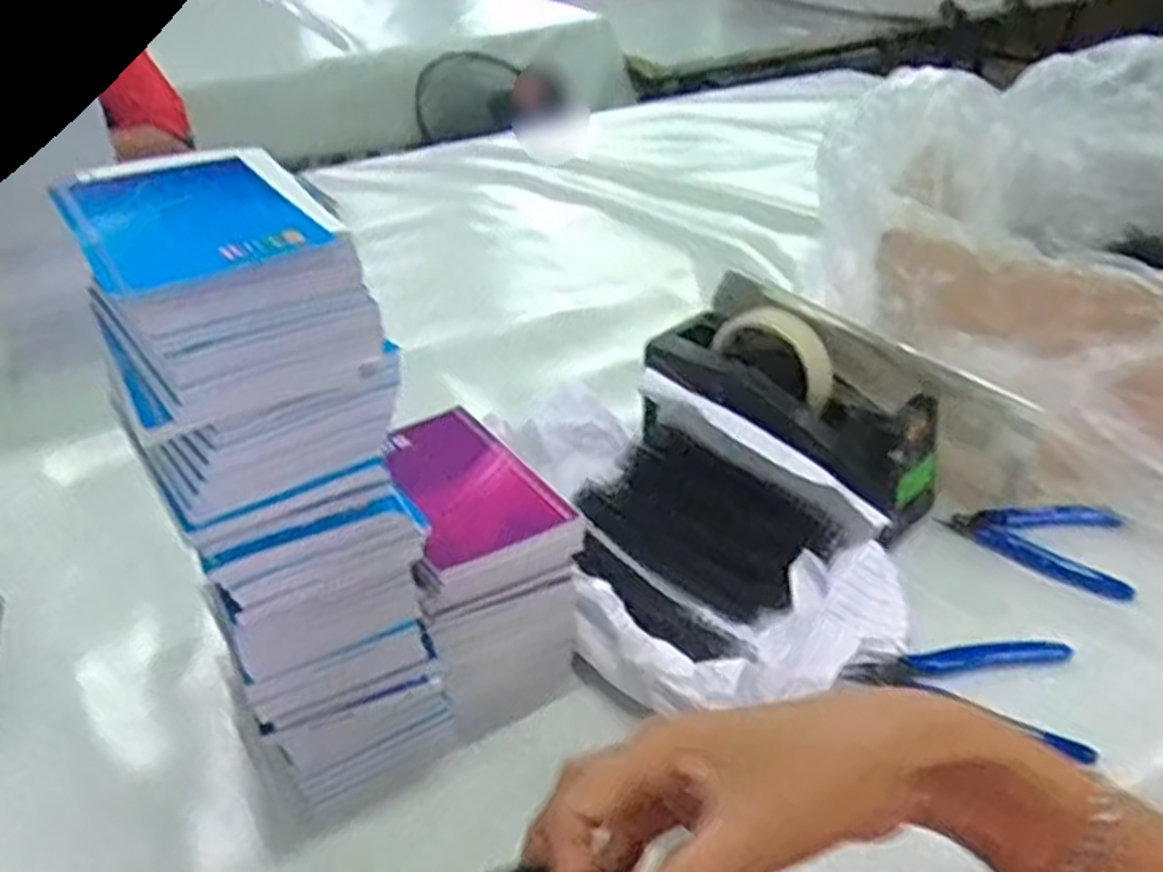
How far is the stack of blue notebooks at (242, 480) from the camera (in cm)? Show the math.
Opposite edges: (163, 158), (418, 765)
True size across the line of sight ≈ 30.5 cm
Size in the image = √((418 - 163)² + (765 - 158)²) = 658 px
Focal length ≈ 990 px
Distance from the camera = focal length · true size / size in the image = 990 · 30.5 / 658 = 45.9 cm
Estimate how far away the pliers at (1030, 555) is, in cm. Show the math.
Opposite edges: (941, 522), (1135, 590)
True size across the line of sight ≈ 13.6 cm
Size in the image = √((1135 - 941)² + (590 - 522)²) = 206 px
Distance from the camera = focal length · true size / size in the image = 990 · 13.6 / 206 = 65.4 cm
